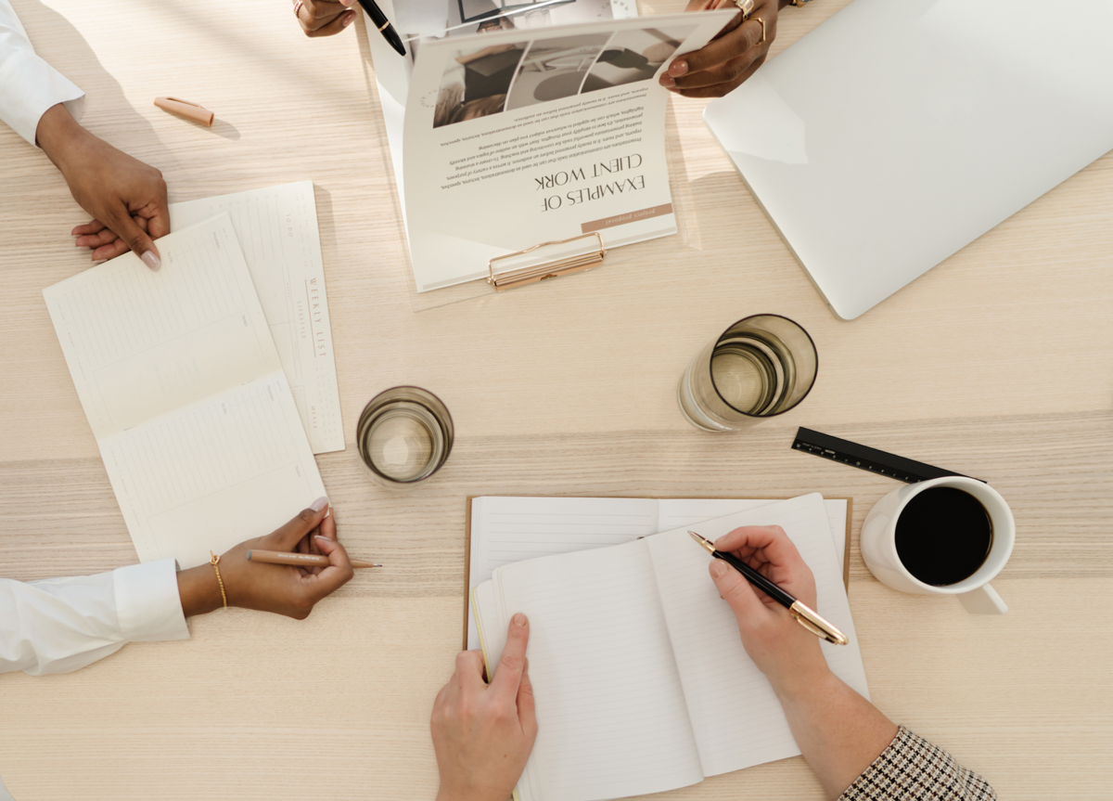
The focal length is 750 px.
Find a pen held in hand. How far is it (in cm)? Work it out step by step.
Pixel: (777, 595)
Edge pixels: (689, 530), (845, 644)
Size in the image = √((845 - 689)² + (644 - 530)²) = 193 px
Physical size ≈ 13.2 cm
Depth = focal length × physical size / size in the image = 750 × 13.2 / 193 = 51.3 cm
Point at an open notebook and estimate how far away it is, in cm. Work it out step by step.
Pixel: (594, 529)
Edge pixels: (467, 543), (848, 502)
Size in the image = √((848 - 467)² + (543 - 502)²) = 383 px
Physical size ≈ 28.6 cm
Depth = focal length × physical size / size in the image = 750 × 28.6 / 383 = 56.0 cm
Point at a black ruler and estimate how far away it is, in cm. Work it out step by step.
Pixel: (868, 457)
Edge pixels: (797, 439), (979, 479)
Size in the image = √((979 - 797)² + (479 - 439)²) = 186 px
Physical size ≈ 14.1 cm
Depth = focal length × physical size / size in the image = 750 × 14.1 / 186 = 56.9 cm
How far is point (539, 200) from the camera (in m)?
0.563
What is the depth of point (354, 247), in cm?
57.8
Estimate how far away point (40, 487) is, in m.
0.567
